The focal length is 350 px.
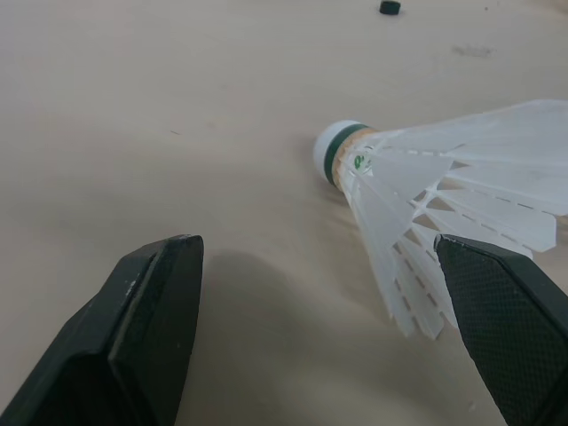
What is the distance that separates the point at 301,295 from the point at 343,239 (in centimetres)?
2.6

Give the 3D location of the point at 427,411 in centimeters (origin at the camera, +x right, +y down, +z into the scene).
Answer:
(3.4, 4.7, 8.3)

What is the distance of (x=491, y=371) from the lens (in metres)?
0.075

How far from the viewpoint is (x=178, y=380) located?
0.241 feet

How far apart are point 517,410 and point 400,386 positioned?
27 millimetres

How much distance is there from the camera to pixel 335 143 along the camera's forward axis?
0.423 feet

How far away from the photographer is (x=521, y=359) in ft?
0.214

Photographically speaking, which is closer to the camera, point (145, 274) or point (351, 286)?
point (145, 274)

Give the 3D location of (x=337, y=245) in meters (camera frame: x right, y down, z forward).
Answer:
(0.018, 0.010, 0.117)

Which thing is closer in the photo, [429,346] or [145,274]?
[145,274]

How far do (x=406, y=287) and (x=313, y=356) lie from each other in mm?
31

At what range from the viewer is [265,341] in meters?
0.093

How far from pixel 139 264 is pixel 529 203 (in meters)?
0.109

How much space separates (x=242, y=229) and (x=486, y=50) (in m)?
0.235

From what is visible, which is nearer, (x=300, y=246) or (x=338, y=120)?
(x=300, y=246)

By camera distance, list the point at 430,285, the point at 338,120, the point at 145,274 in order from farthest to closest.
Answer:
the point at 338,120
the point at 430,285
the point at 145,274

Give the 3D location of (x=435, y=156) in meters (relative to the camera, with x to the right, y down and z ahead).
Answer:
(0.048, -0.019, 0.110)

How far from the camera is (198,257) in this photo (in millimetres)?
88

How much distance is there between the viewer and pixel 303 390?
84mm

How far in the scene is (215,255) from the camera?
11.1 centimetres

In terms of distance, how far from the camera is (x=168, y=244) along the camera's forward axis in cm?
7.9

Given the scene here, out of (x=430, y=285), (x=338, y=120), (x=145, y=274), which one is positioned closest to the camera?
(x=145, y=274)

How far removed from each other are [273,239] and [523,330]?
0.070 m
